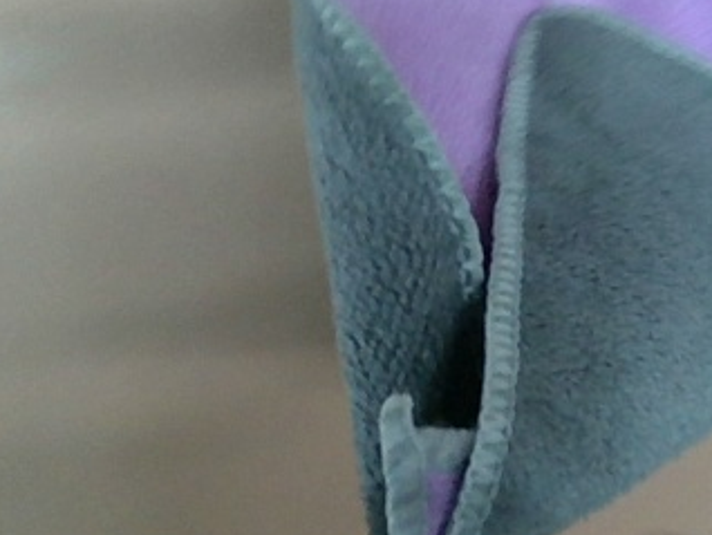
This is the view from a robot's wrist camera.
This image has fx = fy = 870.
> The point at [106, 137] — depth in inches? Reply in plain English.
The point at [106, 137] sits about 11.0 in away.
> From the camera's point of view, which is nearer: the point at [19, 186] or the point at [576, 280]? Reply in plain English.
The point at [576, 280] is closer to the camera.
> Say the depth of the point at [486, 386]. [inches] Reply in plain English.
That's 5.7 in.
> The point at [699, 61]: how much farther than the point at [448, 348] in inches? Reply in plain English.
2.5 in, approximately.
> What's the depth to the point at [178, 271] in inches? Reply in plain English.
Somewhere near 11.3 in.
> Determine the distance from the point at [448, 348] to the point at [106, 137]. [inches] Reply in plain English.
Approximately 6.5 in.
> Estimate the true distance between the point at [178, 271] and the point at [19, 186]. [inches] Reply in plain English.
2.2 in
